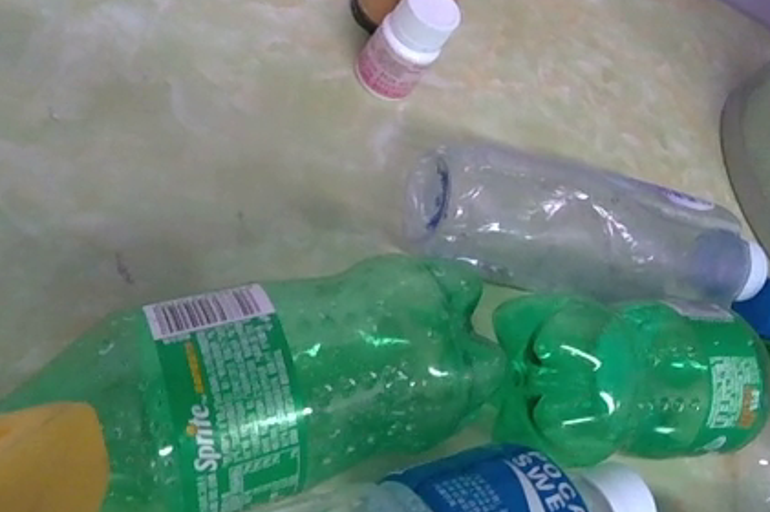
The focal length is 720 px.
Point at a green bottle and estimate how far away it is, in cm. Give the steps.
Pixel: (646, 379)
Edge pixels: (653, 302), (653, 458)
Size in the image = 458 - 302 = 156 px
Real size ≈ 5.6 cm
Distance from the camera = focal length · real size / size in the image = 720 · 5.6 / 156 = 25.8 cm
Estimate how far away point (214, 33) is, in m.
0.298
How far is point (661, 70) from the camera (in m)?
0.466
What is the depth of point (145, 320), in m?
0.181
